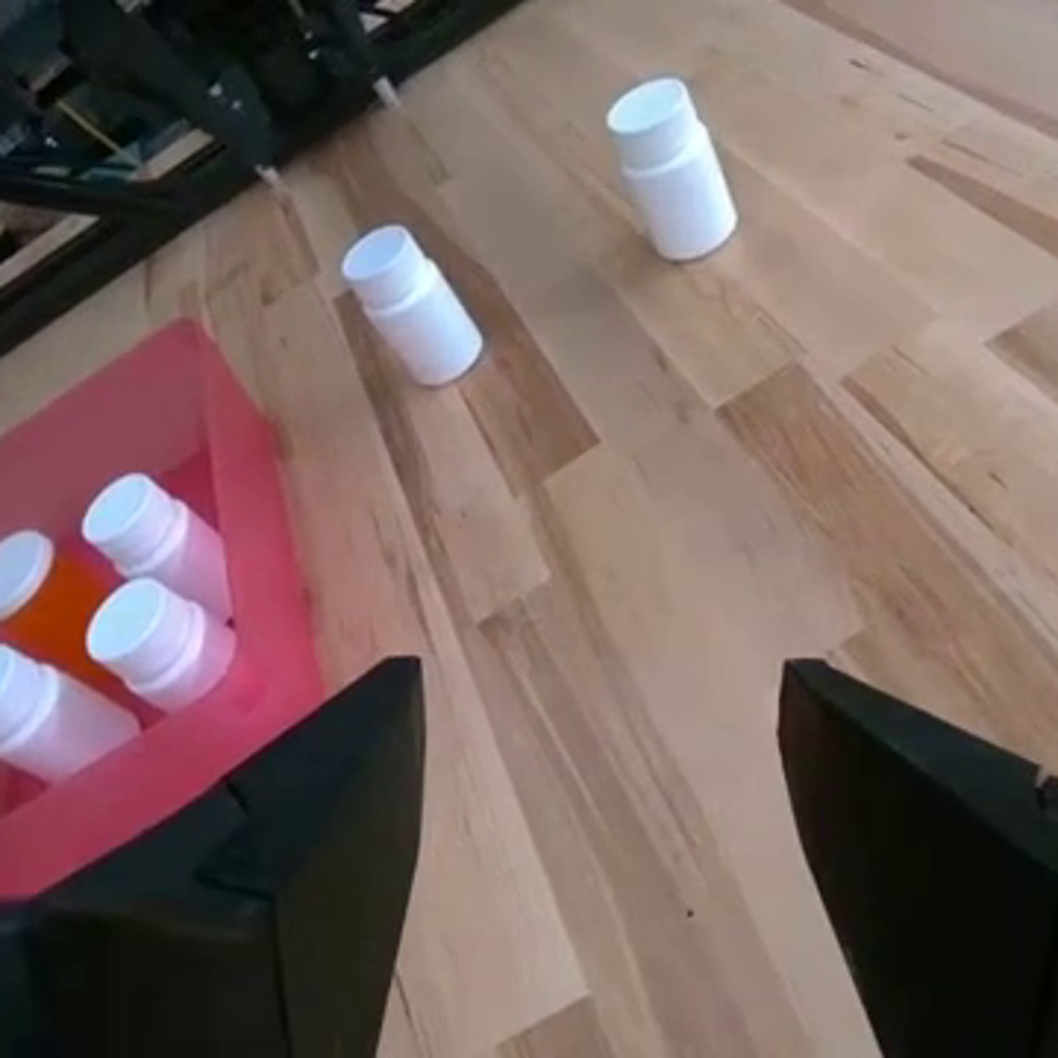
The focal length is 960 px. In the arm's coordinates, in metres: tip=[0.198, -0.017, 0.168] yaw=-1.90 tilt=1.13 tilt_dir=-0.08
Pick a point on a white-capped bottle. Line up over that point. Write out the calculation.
White-capped bottle: at (412, 310)
Where the gripper would land: (909, 1036)
Gap right in the picture ≈ -0.133 m
Gap up in the picture ≈ 0.304 m
Picture right, in the arm's axes = (cos(yaw), sin(yaw)) = (cos(-1.90), sin(-1.90)) = (-0.323, -0.946)
Picture up, in the arm's axes = (-sin(yaw), cos(yaw)) = (0.946, -0.323)
Move = gap right × picture right + gap up × picture up = -0.133 × (-0.323, -0.946) + 0.304 × (0.946, -0.323) = (0.331, 0.028) m
New position = tip + move = (0.198, -0.017) + (0.331, 0.028) = (0.529, 0.011) m
Length of the move = √(0.331² + 0.028²) = 0.332 m
Lined up before the move (within 0.02 m)? 0.332 ≥ 0.02, so no
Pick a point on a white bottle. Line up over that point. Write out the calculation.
White bottle: at (48, 724)
Where the gripper would land: (909, 1036)
Gap right in the picture ≈ -0.285 m
Gap up in the picture ≈ 0.129 m
Picture right, in the arm's axes = (cos(yaw), sin(yaw)) = (cos(-1.90), sin(-1.90)) = (-0.323, -0.946)
Picture up, in the arm's axes = (-sin(yaw), cos(yaw)) = (0.946, -0.323)
Move = gap right × picture right + gap up × picture up = -0.285 × (-0.323, -0.946) + 0.129 × (0.946, -0.323) = (0.214, 0.228) m
New position = tip + move = (0.198, -0.017) + (0.214, 0.228) = (0.412, 0.211) m
Length of the move = √(0.214² + 0.228²) = 0.313 m
Lined up before the move (within 0.02 m)? 0.313 ≥ 0.02, so no
